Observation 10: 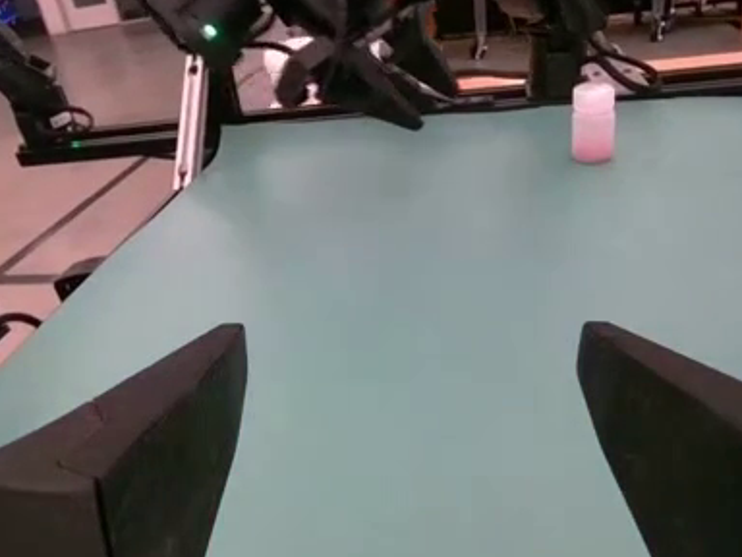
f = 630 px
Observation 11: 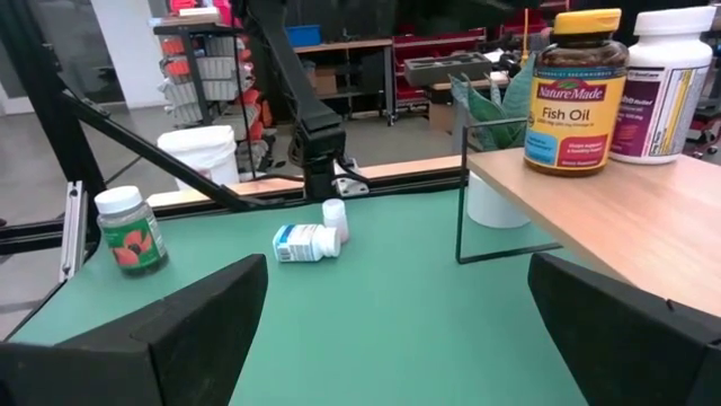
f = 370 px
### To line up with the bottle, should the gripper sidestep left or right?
right

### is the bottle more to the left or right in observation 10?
right

